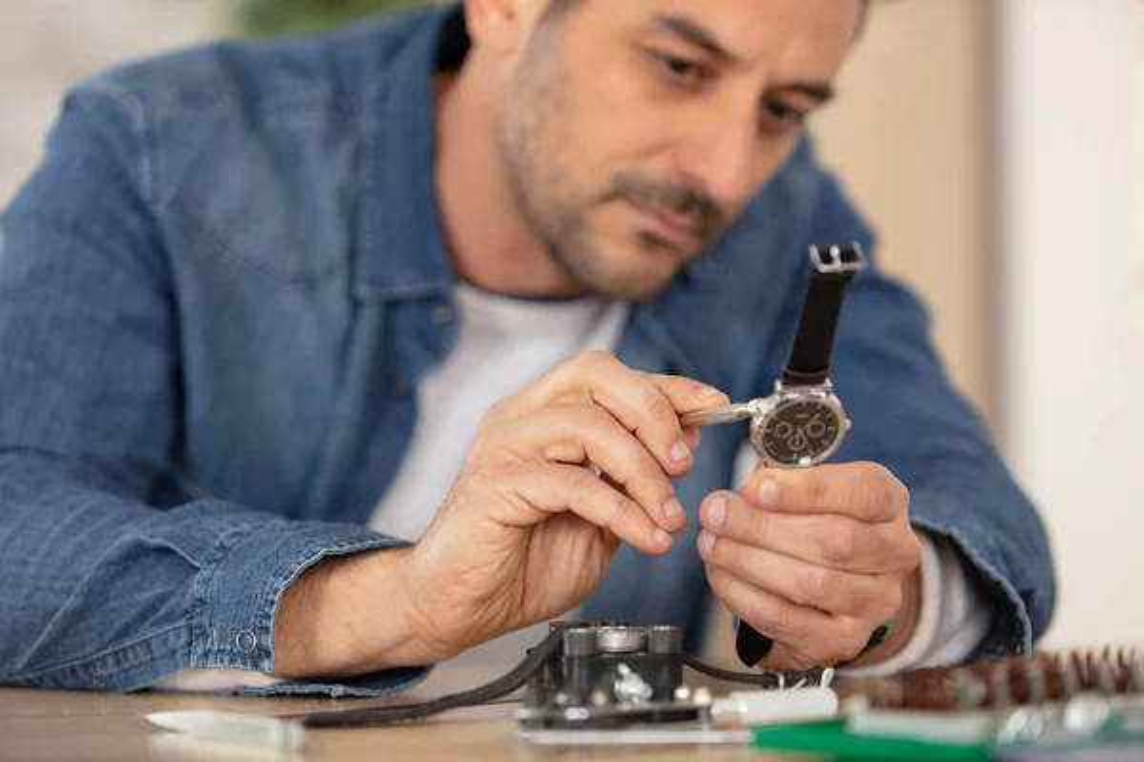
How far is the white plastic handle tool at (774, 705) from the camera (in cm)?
82.2
